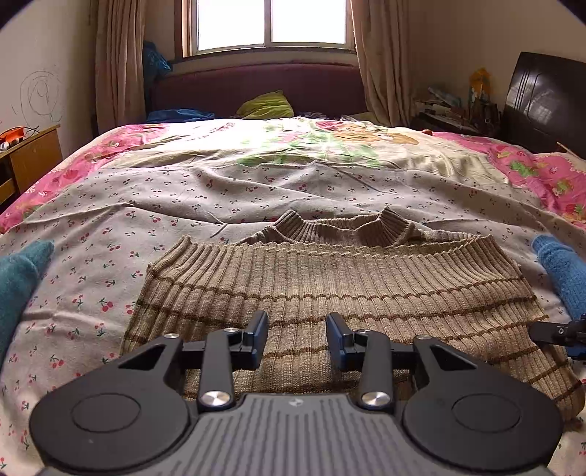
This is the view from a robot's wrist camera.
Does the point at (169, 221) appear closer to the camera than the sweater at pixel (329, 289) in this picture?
No.
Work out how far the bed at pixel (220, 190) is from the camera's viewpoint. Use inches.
The depth is 16 in.
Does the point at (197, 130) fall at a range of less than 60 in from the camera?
Yes.
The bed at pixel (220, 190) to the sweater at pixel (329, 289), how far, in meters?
They're about 0.27 m apart.
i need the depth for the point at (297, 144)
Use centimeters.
Estimated at 63 cm.
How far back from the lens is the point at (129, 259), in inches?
It's about 10 in away.
